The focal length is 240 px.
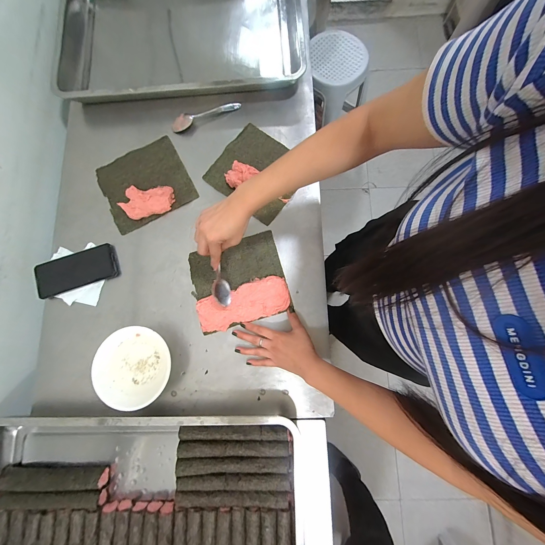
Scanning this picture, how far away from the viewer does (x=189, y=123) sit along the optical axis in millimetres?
578

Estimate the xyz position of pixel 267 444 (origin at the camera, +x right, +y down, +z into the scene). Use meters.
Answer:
(-0.010, 0.315, 0.436)

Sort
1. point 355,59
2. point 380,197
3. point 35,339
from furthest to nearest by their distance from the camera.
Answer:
point 380,197, point 355,59, point 35,339

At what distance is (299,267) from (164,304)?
11.96 inches

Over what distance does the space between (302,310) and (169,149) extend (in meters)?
0.486

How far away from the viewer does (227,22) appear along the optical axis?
0.658 metres

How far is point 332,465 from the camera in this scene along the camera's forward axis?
108.0 cm

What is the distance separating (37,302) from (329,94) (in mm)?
1264

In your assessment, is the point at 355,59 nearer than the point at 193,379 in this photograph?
No

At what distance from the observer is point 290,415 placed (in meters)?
0.469

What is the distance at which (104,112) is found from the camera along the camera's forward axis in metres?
0.614

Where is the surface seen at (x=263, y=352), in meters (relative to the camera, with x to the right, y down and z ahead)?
(-0.018, 0.159, 0.473)

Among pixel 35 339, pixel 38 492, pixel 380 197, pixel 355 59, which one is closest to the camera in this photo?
pixel 38 492

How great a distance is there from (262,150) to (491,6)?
206.4 cm

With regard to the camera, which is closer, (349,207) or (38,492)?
(38,492)

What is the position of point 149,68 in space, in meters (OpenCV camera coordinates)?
(-0.498, -0.825, 0.966)

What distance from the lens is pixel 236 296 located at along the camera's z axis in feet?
1.635

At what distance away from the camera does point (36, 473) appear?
17.56 inches

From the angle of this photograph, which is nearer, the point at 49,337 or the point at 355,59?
the point at 49,337

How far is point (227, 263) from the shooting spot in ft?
1.710

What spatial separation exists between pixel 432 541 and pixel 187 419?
1404 mm

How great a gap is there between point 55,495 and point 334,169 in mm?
739

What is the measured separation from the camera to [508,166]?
0.471 ft
